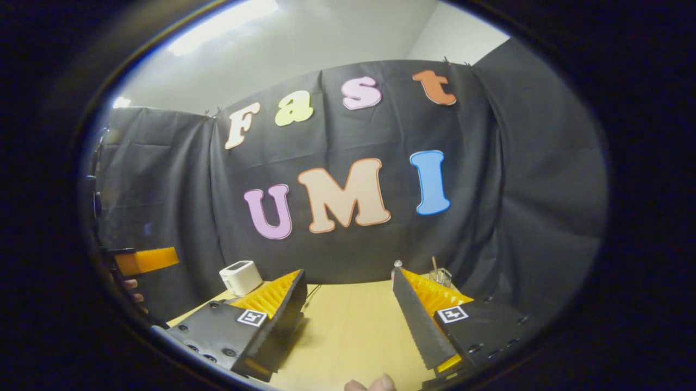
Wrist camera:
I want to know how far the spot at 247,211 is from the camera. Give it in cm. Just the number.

81.5

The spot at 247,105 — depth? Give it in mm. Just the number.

820

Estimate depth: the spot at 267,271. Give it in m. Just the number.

0.817

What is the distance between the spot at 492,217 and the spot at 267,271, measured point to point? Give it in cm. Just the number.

123.1

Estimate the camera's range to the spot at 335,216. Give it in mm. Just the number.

760

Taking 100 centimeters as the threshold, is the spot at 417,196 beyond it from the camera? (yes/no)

No

